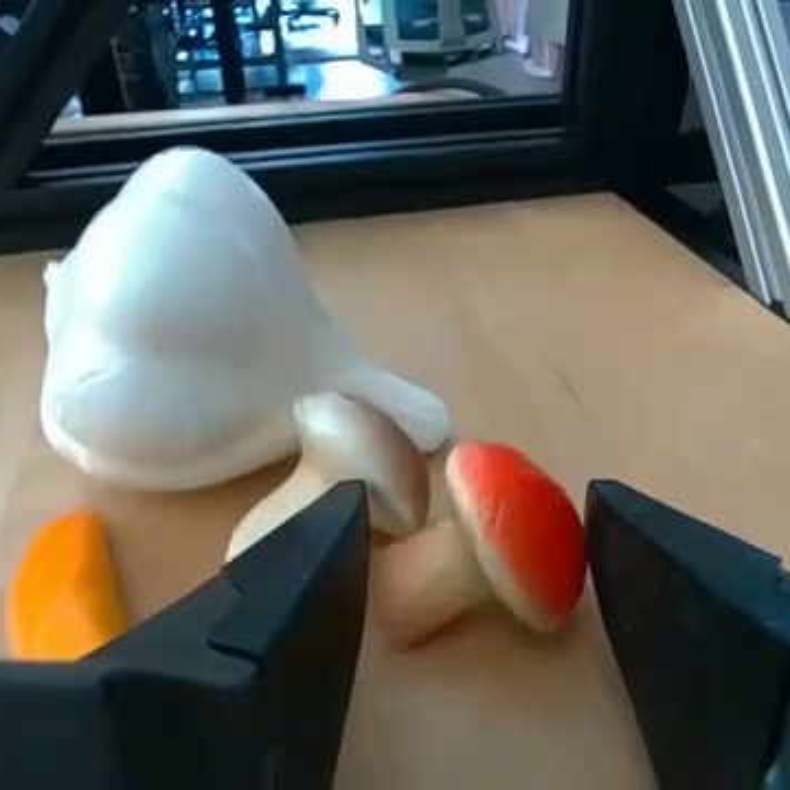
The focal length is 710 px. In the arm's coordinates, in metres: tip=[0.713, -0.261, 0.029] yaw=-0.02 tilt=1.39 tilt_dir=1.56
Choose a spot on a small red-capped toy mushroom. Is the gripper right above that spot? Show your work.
Small red-capped toy mushroom: at (479, 547)
Where the gripper would land: (479, 526)
Gap right in the picture ≈ -0.001 m
Gap up in the picture ≈ -0.009 m
Picture right, in the arm's axes = (cos(yaw), sin(yaw)) = (cos(-0.02), sin(-0.02)) = (1.000, -0.020)
Picture up, in the arm's axes = (-sin(yaw), cos(yaw)) = (0.020, 1.000)
Move = gap right × picture right + gap up × picture up = -0.001 × (1.000, -0.020) + (-0.009) × (0.020, 1.000) = (-0.001, -0.009) m
Goal = tip + move = (0.713, -0.261) + (-0.001, -0.009) = (0.712, -0.270) m
Length of the move = √((-0.001)² + (-0.009)²) = 0.009 m
Lined up (within 0.02 m)? 0.009 < 0.02, so yes
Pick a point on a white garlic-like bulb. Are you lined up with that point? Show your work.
White garlic-like bulb: at (192, 330)
Where the gripper would land: (479, 526)
Gap right in the picture ≈ -0.044 m
Gap up in the picture ≈ 0.018 m
Picture right, in the arm's axes = (cos(yaw), sin(yaw)) = (cos(-0.02), sin(-0.02)) = (1.000, -0.020)
Picture up, in the arm's axes = (-sin(yaw), cos(yaw)) = (0.020, 1.000)
Move = gap right × picture right + gap up × picture up = -0.044 × (1.000, -0.020) + 0.018 × (0.020, 1.000) = (-0.044, 0.019) m
Goal = tip + move = (0.713, -0.261) + (-0.044, 0.019) = (0.669, -0.242) m
Length of the move = √((-0.044)² + 0.019²) = 0.048 m
Lined up (within 0.02 m)? 0.048 ≥ 0.02, so no
